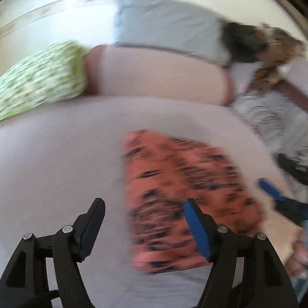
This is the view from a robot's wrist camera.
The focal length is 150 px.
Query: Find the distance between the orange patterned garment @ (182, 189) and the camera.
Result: Depth: 221 millimetres.
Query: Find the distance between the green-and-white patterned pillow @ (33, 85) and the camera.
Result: Depth: 342 millimetres.
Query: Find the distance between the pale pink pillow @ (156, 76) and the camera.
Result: Depth: 587 millimetres.
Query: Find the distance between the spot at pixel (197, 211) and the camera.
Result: Depth: 94 millimetres.
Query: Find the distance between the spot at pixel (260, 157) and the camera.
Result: Depth: 428 millimetres.
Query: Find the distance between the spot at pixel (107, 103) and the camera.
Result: Depth: 496 millimetres.
